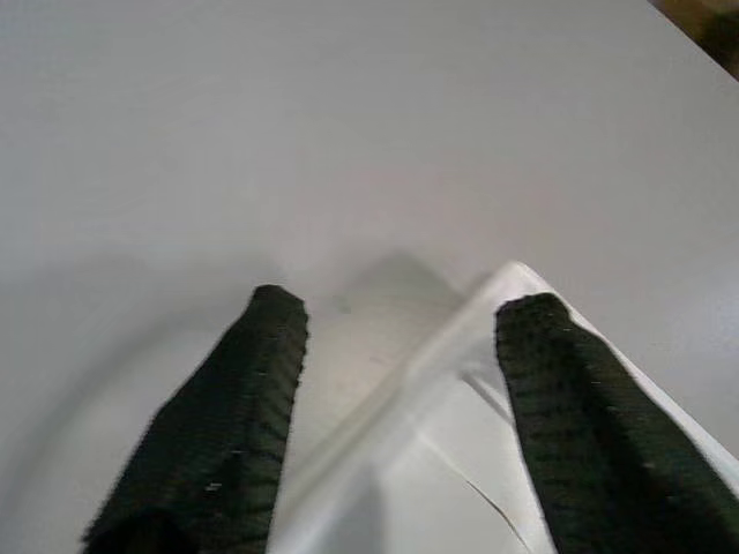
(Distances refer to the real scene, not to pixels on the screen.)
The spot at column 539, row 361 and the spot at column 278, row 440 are 4.6 cm apart.
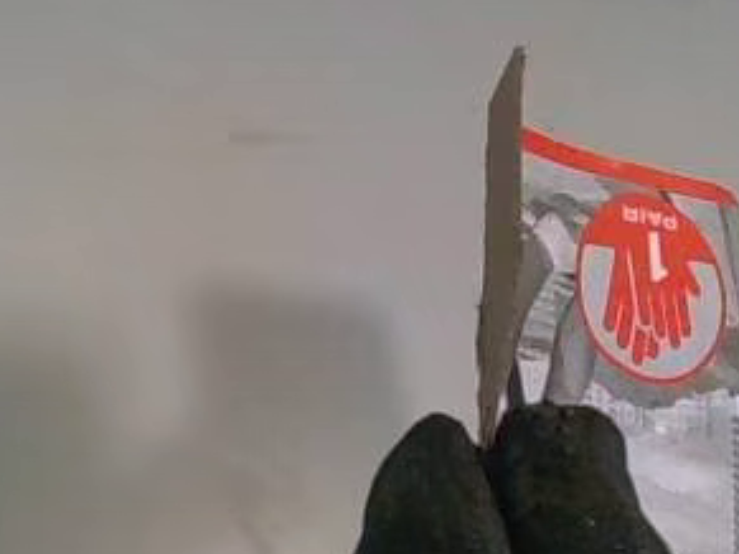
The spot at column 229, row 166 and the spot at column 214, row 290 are 5.1 cm apart.
